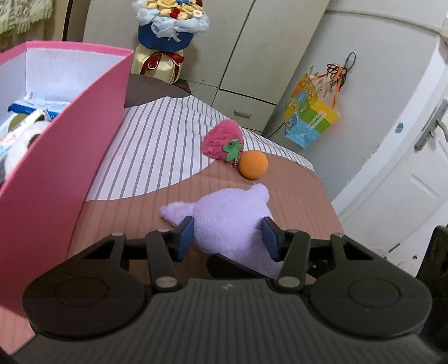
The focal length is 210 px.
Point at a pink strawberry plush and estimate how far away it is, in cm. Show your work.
Position in the image: (224, 134)
Endpoints: (216, 159), (233, 121)
Size in the image = √((233 − 216)² + (159 − 121)²) = 42 px
True size ≈ 5.8 cm
Depth = focal length × true size / size in the image = 210 × 5.8 / 42 = 29.0 cm
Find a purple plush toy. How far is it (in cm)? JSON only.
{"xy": [227, 216], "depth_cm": 15.4}
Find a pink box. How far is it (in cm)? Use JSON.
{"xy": [84, 80], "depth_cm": 22.7}
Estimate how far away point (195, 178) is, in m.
0.261
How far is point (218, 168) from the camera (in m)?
0.289
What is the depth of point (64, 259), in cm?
12.4
